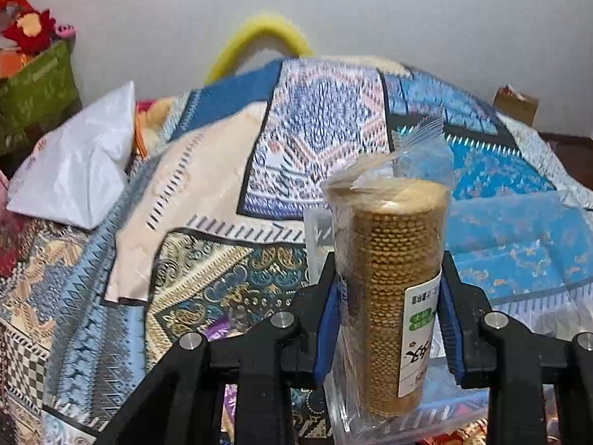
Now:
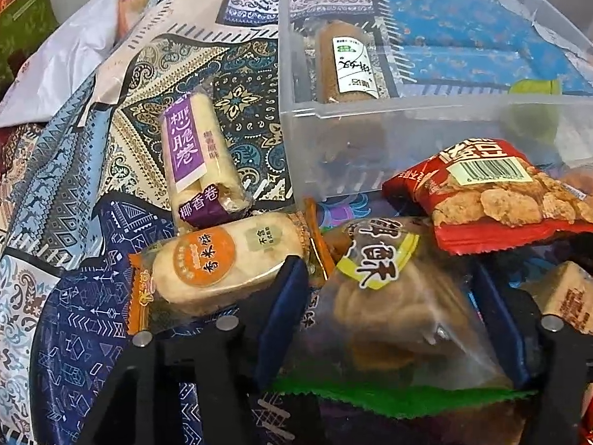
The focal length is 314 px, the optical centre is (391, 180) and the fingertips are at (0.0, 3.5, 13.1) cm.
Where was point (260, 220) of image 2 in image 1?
out of view
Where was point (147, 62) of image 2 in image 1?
[171, 260]
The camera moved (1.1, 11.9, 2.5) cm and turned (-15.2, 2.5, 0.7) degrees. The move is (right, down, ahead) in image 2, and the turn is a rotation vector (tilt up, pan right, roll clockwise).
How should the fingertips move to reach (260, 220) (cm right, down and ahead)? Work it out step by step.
In image 1: out of view, so can't triangulate
Estimated depth ≈ 13.0 cm
Right of the camera ≈ -5.8 cm
Down from the camera ≈ 1.7 cm
Offset = (right, down, depth) - fingertips = (-5.8, 1.7, 13.0) - (0.0, 3.5, 13.1) = (-5.8, -1.8, -0.1) cm
Between the fingers? no
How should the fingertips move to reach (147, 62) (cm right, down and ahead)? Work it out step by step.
In image 1: (171, 260)
Lens distortion: too large to triangulate
Estimated depth ≈ 20.2 cm
Right of the camera ≈ -21.8 cm
Down from the camera ≈ -10.6 cm
Offset = (right, down, depth) - fingertips = (-21.8, -10.6, 20.2) - (0.0, 3.5, 13.1) = (-21.8, -14.1, 7.1) cm
Between the fingers? no
